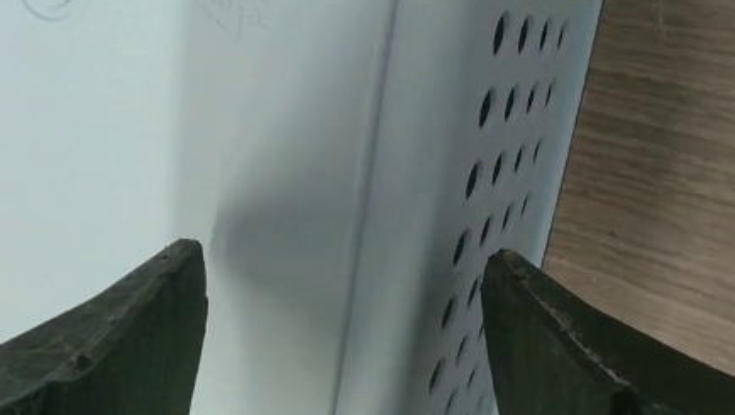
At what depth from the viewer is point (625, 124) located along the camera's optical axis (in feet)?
0.633

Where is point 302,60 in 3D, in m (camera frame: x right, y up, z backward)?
(-0.012, 0.027, -0.133)

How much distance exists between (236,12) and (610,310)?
132 mm

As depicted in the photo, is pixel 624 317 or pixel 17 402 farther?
pixel 624 317

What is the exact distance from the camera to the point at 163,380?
116mm

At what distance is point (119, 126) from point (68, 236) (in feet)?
0.103

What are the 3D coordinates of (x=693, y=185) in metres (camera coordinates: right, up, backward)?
(0.084, 0.006, -0.189)

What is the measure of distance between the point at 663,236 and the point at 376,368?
0.095 meters

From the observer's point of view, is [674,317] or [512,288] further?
[674,317]

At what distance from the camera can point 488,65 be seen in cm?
13.4

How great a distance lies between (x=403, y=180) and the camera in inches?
5.19

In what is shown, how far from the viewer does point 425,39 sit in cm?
12.4

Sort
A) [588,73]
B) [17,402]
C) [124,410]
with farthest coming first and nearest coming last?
[588,73], [124,410], [17,402]

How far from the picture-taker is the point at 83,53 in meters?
0.154

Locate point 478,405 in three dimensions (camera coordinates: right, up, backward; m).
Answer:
(0.028, -0.051, -0.190)

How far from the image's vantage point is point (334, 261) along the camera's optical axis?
14.0 cm

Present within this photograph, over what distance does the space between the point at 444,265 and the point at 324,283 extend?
0.077 ft

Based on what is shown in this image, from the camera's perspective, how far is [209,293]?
0.154 m

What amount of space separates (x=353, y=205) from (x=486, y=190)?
1.24 inches

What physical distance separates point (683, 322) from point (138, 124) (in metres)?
0.148

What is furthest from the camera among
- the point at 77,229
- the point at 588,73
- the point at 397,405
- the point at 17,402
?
the point at 588,73

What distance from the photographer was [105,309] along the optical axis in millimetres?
106

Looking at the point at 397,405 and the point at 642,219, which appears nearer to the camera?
the point at 397,405
